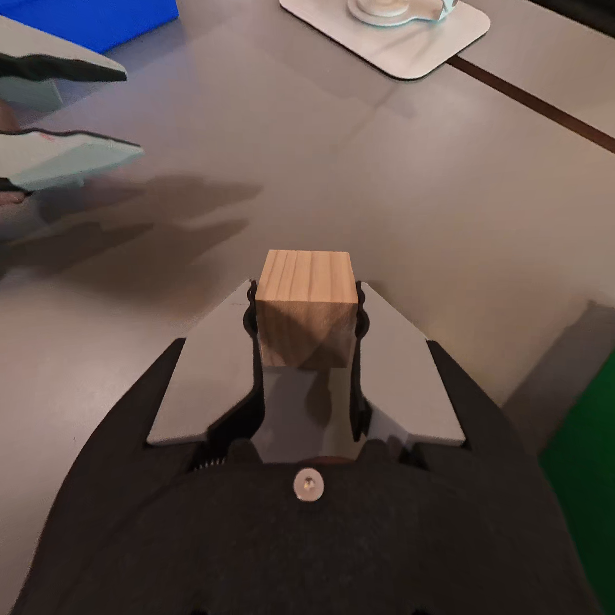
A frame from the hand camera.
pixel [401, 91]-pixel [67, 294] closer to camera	pixel [67, 294]
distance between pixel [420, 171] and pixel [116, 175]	277 mm
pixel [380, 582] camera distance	39 mm
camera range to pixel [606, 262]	207 mm
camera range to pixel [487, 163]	241 mm
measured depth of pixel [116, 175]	235 mm
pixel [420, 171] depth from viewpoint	238 mm
